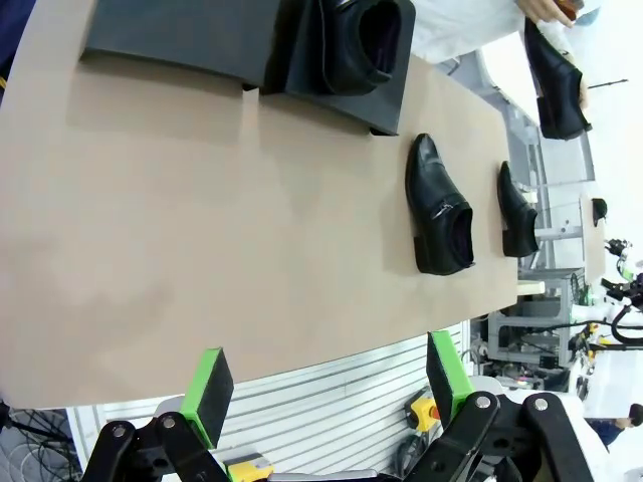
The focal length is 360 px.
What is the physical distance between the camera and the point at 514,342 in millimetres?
2662

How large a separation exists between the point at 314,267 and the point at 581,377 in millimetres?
2750

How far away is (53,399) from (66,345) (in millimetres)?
63

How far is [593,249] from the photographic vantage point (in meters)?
2.173

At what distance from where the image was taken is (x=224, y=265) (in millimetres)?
430

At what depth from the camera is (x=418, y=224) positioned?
26.03 inches

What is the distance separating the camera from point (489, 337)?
2.642 m

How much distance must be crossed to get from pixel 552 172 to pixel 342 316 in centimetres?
422.9

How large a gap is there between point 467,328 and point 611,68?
3.851m

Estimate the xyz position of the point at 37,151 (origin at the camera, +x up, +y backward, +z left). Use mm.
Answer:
(101, -290, 297)

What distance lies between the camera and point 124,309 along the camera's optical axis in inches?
13.76

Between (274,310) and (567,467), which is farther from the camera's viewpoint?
(274,310)

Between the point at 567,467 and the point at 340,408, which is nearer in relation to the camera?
the point at 567,467

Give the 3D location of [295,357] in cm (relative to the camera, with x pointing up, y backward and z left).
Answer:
(-15.3, -49.0, 3.7)

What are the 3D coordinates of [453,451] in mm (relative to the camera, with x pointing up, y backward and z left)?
(-51, -77, -33)

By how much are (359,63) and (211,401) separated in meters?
0.381

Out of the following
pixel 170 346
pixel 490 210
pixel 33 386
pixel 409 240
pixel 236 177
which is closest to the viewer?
pixel 33 386

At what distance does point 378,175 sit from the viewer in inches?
24.09

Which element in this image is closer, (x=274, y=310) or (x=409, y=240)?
(x=274, y=310)

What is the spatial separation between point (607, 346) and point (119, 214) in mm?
3125

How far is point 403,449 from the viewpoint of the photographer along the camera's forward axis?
82.1cm

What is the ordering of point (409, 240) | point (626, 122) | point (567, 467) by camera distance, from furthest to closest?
point (626, 122) > point (409, 240) > point (567, 467)

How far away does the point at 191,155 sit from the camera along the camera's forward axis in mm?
406
